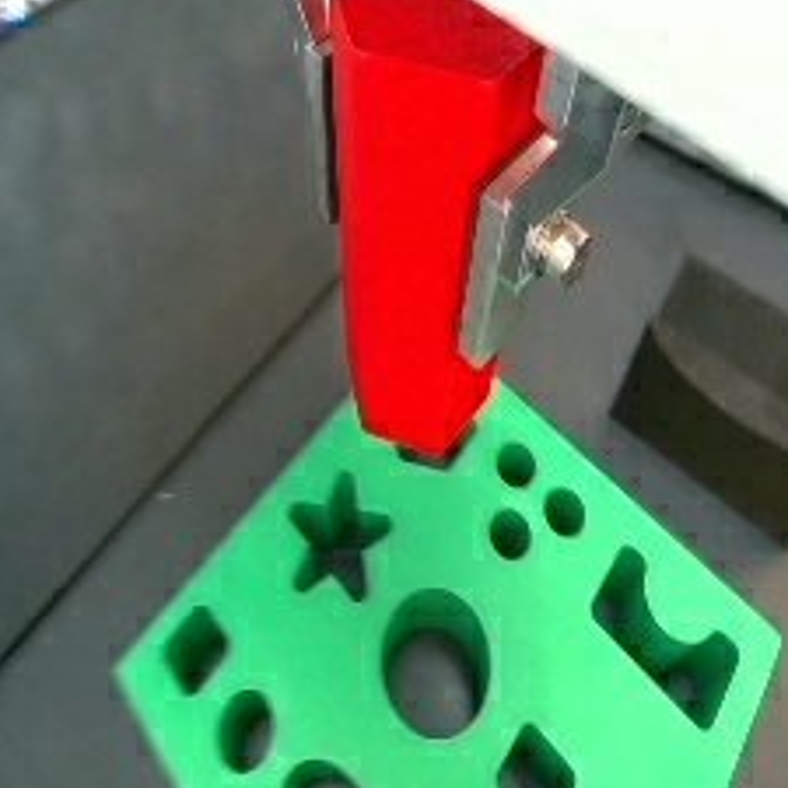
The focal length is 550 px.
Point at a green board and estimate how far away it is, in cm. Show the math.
Pixel: (614, 670)
Endpoints: (176, 597), (737, 597)
Size in pixels = 737 - 176 = 561 px
True size ≈ 28.1 cm
Depth = focal length * true size / size in pixels = 550 * 28.1 / 561 = 27.5 cm
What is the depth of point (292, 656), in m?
0.26
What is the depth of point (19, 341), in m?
0.32
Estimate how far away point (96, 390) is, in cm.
33.9
